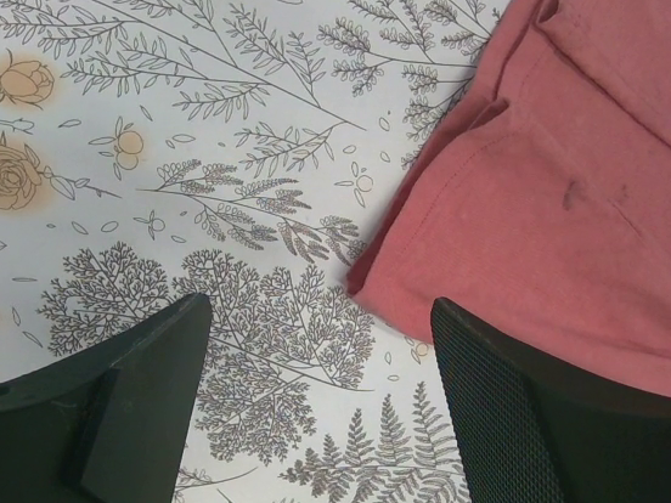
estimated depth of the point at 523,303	26 centimeters.
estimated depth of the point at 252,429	24 centimeters.
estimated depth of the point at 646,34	25 centimeters.
